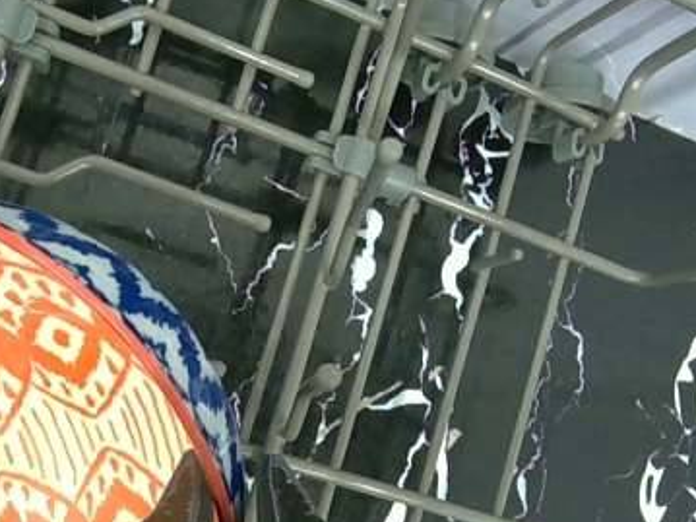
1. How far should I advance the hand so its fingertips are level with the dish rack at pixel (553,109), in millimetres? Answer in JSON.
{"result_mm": 134}
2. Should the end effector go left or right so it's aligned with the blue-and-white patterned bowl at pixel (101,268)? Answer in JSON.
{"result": "left"}
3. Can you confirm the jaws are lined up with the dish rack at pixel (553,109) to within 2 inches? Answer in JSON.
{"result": false}
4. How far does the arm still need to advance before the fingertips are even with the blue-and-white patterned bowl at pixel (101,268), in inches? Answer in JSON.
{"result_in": 0.4}
